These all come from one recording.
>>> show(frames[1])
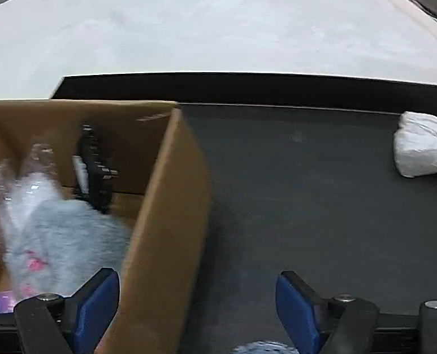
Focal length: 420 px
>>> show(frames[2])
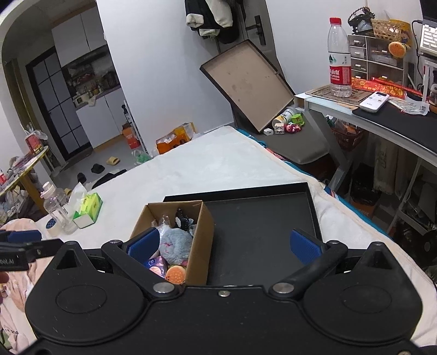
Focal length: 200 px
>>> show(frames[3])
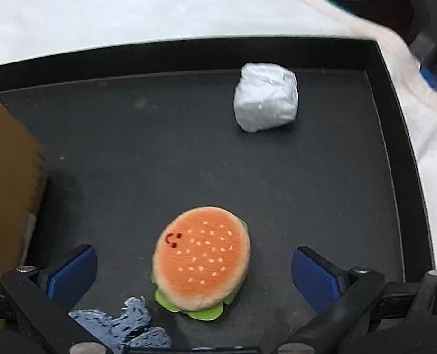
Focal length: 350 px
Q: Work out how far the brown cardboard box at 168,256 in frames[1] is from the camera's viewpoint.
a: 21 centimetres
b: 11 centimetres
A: a
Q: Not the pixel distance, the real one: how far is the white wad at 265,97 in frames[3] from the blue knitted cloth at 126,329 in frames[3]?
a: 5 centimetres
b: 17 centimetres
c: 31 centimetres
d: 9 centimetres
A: b
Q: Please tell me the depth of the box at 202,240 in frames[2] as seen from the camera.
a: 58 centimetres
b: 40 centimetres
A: b
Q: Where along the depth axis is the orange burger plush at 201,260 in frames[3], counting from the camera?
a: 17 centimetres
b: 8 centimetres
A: a
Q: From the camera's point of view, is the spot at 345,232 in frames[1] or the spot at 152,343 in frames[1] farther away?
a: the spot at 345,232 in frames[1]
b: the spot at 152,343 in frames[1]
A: a
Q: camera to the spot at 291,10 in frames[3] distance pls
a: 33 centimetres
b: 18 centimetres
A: a
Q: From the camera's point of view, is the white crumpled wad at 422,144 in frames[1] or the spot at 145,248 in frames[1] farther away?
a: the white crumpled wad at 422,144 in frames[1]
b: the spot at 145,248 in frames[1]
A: a
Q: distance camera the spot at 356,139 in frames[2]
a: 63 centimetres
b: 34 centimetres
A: a
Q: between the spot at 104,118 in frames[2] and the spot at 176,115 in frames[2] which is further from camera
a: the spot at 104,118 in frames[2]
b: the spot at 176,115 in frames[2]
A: a
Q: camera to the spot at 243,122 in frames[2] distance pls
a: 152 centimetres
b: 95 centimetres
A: b
